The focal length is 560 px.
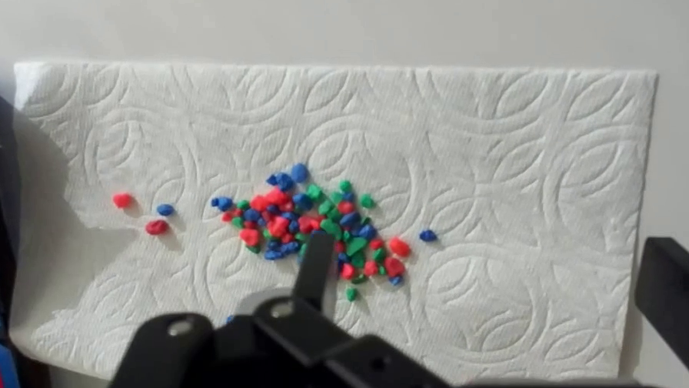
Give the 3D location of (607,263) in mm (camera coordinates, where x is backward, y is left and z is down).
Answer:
(-220, -105, 28)

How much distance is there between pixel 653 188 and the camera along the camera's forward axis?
207mm

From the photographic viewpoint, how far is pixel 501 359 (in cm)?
24.7

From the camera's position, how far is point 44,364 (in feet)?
1.035

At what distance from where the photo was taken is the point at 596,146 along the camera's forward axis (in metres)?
0.209

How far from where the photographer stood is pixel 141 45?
0.255m

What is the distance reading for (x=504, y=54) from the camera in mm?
212

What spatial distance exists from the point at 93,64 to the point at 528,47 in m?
0.191

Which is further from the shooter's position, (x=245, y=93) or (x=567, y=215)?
(x=245, y=93)

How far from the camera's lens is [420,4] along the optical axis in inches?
8.50

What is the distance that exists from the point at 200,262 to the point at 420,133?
126 millimetres

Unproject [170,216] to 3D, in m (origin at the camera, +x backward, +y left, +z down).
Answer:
(-0.276, 0.083, 0.011)

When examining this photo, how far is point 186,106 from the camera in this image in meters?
0.256

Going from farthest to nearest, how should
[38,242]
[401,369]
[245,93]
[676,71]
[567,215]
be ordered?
1. [38,242]
2. [245,93]
3. [567,215]
4. [676,71]
5. [401,369]

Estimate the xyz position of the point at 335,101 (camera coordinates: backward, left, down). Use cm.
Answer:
(-23.6, 0.3, -3.9)

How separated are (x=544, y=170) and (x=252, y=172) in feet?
0.413

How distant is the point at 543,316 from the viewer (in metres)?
0.233

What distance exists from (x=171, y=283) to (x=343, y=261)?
8.9 centimetres

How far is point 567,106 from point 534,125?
14 millimetres

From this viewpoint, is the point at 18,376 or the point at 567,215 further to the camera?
the point at 18,376

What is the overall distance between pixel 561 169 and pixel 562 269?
0.042 meters

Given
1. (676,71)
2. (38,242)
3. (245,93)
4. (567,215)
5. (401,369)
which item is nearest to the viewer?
(401,369)

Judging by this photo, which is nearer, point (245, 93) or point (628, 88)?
point (628, 88)
